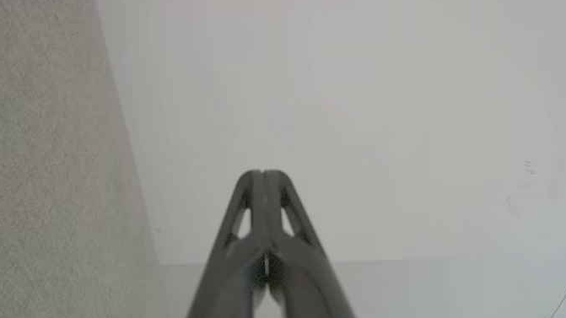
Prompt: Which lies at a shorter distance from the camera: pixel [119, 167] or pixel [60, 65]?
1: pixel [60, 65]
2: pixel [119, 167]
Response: 1: pixel [60, 65]

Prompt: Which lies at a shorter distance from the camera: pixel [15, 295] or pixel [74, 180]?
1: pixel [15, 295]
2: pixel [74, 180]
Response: 1: pixel [15, 295]

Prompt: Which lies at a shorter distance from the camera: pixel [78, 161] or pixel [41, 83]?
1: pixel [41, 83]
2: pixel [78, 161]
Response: 1: pixel [41, 83]

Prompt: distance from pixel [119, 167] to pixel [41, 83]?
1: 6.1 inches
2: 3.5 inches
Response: 1: 6.1 inches

